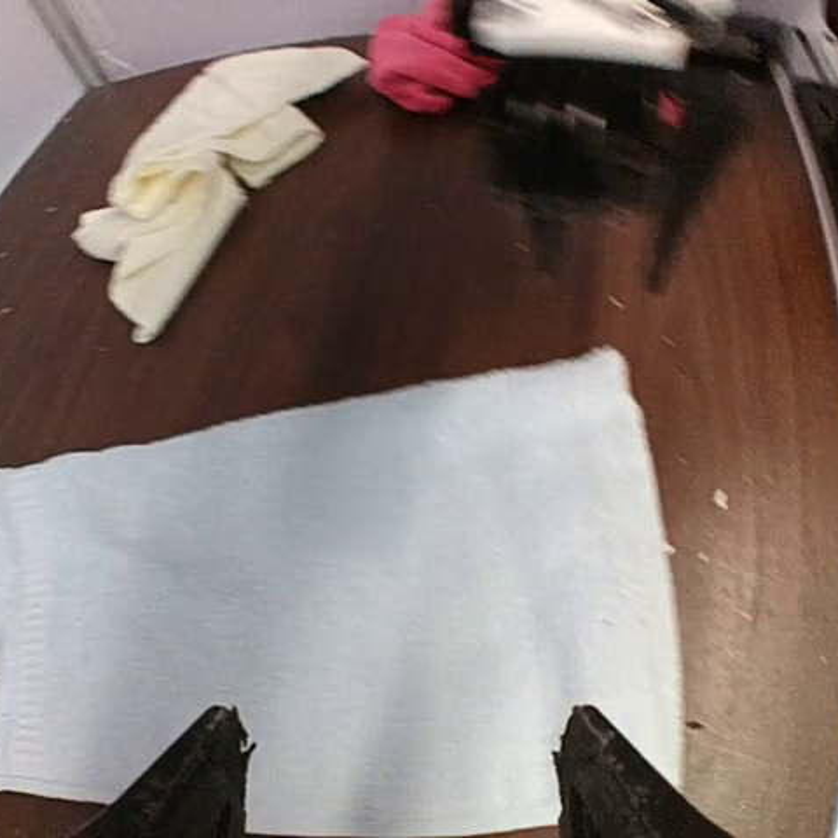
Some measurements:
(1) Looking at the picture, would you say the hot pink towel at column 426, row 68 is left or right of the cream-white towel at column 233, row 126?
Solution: Right.
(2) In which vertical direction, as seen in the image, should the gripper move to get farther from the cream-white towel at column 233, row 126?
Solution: Down.
